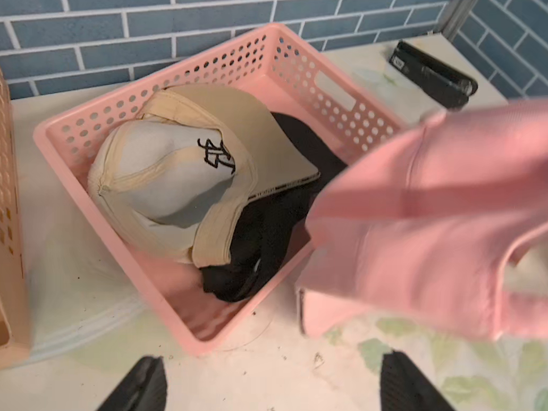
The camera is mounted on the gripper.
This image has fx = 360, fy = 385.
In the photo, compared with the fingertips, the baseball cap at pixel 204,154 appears higher.
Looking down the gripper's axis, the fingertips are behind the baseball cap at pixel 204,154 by 27.8 centimetres.
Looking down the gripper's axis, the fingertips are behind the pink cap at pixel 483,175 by 10.5 centimetres.
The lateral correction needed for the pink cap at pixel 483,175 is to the right.
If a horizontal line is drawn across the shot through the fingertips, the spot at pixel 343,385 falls below it.
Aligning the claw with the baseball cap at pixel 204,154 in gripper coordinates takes 7.2 centimetres left and 8.2 centimetres down.
